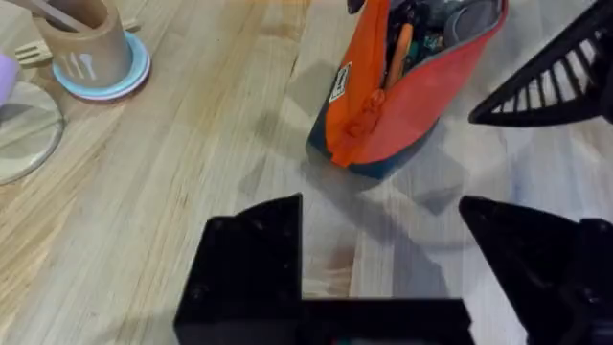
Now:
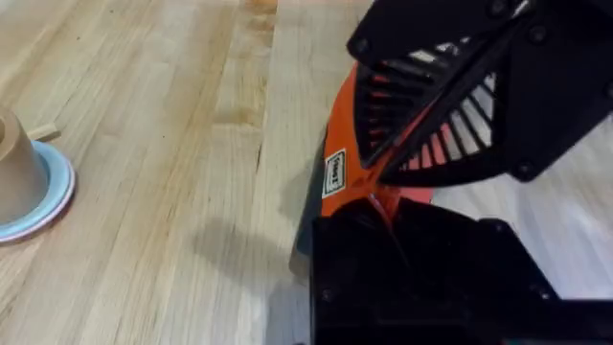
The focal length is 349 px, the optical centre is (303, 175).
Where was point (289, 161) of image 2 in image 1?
[318, 72]
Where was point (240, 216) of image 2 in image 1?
[272, 108]
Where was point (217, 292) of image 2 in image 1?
[248, 159]
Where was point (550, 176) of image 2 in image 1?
hidden
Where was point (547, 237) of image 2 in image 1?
[535, 164]
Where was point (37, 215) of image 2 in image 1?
[124, 84]
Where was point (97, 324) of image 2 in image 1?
[161, 165]
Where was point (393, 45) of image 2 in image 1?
moved
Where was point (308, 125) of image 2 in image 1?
[340, 44]
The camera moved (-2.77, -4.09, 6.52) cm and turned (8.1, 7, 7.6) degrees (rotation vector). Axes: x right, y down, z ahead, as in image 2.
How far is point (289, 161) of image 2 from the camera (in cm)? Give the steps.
In image 1: (318, 72)
Lens distortion: small
With the camera's turn undone = (318, 72) rotated by (-8.1, -7, -7.6) degrees = (265, 125)
Parallax in y = 125 - 161 = -36 px
Pixels from centre = 125 - 175 = -50 px
Depth = (focal length * move down - pixels from centre * move ahead) / parallax = (349 * (-4.09) - (-50) * 6.52) / (-36) = (-1427.41 - (-326)) / (-36) = -1101.41 / (-36) = 30.6 cm
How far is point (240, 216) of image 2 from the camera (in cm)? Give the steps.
In image 1: (272, 108)
Lens distortion: small
With the camera's turn undone = (272, 108) rotated by (-8.1, -7, -7.6) degrees = (224, 165)
Parallax in y = 165 - 216 = -51 px
Pixels from centre = 165 - 175 = -10 px
Depth = (focal length * move down - pixels from centre * move ahead) / parallax = (349 * (-4.09) - (-10) * 6.52) / (-51) = (-1427.41 - (-65.2)) / (-51) = -1362.21 / (-51) = 26.7 cm
